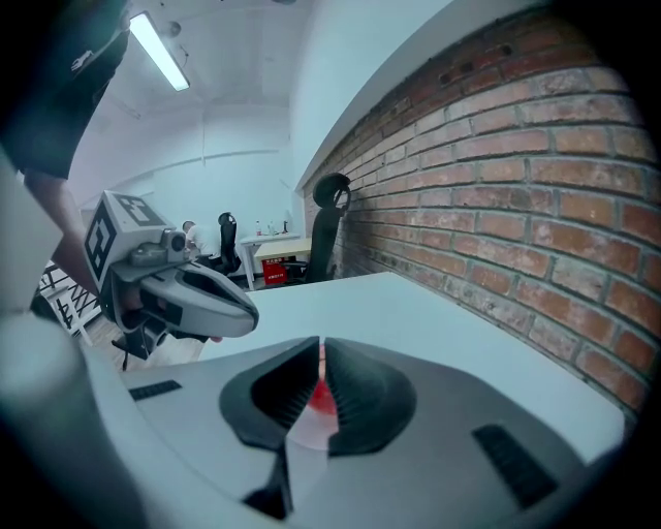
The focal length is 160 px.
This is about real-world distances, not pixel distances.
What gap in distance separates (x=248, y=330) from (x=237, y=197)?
7.873 feet

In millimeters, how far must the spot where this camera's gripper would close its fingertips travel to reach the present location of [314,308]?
296

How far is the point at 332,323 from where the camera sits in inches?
13.11

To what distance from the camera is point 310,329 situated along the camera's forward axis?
1.053 feet

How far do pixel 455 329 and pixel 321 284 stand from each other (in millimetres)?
397

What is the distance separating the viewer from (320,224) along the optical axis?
61.5 centimetres

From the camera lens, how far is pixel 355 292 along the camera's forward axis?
1.511 ft

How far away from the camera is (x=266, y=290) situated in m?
0.487

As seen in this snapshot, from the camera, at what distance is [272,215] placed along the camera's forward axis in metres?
2.183

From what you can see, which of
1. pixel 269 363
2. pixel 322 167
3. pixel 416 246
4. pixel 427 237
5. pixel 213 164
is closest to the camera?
pixel 269 363

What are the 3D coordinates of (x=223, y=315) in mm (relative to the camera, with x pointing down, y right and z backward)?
(43, -82, -109)

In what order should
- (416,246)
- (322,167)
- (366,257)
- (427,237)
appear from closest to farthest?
(427,237), (416,246), (366,257), (322,167)

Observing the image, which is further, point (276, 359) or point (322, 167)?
point (322, 167)

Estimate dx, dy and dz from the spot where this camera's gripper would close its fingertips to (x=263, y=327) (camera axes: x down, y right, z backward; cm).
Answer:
(9.3, -13.2, -21.9)

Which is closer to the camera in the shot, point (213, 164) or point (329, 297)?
point (329, 297)

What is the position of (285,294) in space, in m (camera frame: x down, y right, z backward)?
(0.099, -0.122, -0.465)

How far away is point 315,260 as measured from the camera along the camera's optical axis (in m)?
0.669

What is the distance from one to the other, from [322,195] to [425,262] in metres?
0.481

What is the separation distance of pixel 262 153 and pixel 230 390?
8.760 feet

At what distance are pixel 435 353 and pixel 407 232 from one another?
0.392 meters

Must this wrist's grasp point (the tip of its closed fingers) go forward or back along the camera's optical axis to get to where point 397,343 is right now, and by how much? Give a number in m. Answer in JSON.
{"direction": "forward", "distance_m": 0.155}

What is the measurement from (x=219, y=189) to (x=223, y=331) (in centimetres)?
250.1

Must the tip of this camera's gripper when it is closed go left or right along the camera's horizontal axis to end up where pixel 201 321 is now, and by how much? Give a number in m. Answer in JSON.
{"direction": "left", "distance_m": 0.090}

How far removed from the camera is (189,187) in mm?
1696

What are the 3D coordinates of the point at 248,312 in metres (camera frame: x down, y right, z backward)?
(0.047, -0.072, -0.135)

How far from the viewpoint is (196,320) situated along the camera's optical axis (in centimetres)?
9.7
